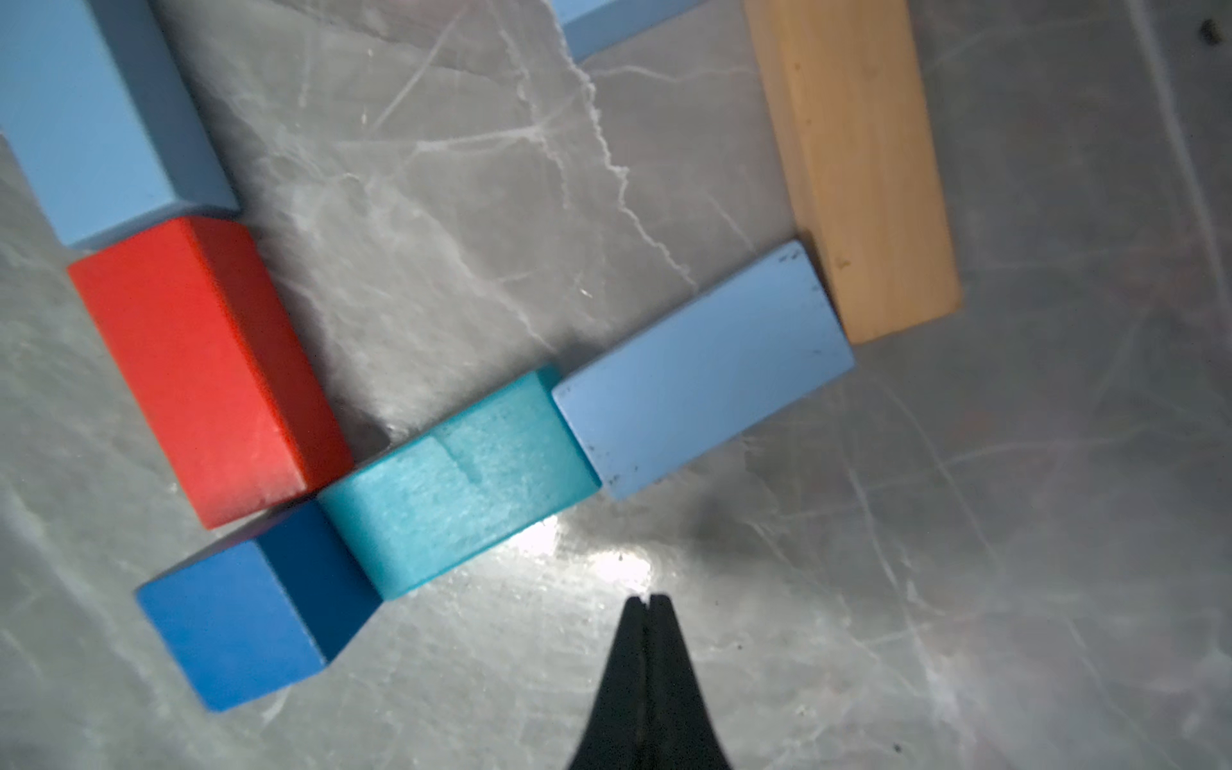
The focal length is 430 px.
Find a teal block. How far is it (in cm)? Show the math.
Position in the image: (498, 469)
Opposite edges: (351, 551), (568, 429)
Span in the image = sqrt((568 - 351)^2 + (551 - 429)^2) = 249 px
Actual span: about 5.9 cm
Distance from the camera = focal length * actual span / span in the image = 430 * 5.9 / 249 = 10.2 cm
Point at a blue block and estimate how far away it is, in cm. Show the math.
Position in the image: (751, 346)
Opposite edges: (581, 443), (827, 301)
Span in the image = sqrt((827 - 581)^2 + (443 - 301)^2) = 284 px
Actual span: about 6.0 cm
Distance from the camera = focal length * actual span / span in the image = 430 * 6.0 / 284 = 9.1 cm
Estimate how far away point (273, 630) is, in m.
0.089
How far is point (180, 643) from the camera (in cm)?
9.0
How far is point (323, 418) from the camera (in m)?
0.108
